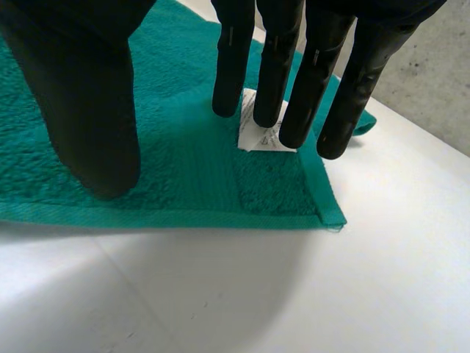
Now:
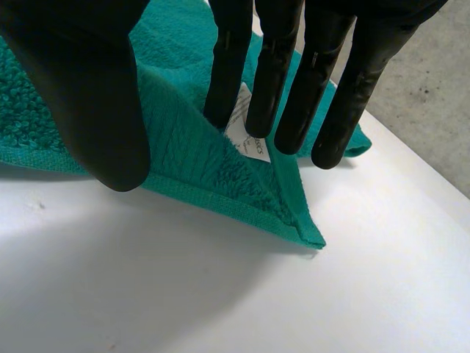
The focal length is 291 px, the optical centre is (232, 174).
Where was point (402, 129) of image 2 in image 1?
[398, 104]
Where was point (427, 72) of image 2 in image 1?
[415, 46]
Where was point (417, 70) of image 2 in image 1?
[404, 46]
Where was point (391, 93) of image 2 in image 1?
[383, 72]
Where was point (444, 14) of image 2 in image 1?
out of view
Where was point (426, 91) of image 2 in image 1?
[416, 65]
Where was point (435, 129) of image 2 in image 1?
[430, 98]
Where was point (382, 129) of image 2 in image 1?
[380, 106]
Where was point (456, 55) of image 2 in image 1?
[439, 26]
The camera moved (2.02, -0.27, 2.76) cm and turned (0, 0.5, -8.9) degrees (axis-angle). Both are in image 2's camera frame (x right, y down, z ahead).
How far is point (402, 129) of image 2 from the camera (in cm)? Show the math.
Same point in image 1: (398, 104)
Lens distortion: small
Corrected for the turn = (398, 104) rotated by (0, -0.5, 8.9) degrees = (403, 131)
Parallax in y = 131 - 129 = 2 px, too small to triangulate
Depth ≈ 48.3 cm
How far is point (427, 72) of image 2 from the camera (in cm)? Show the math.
Same point in image 1: (415, 46)
Lens distortion: small
Corrected for the turn = (415, 46) rotated by (0, -0.5, 8.9) degrees = (429, 76)
Parallax in y = 76 - 72 = 4 px, too small to triangulate
Depth ≈ 44.8 cm
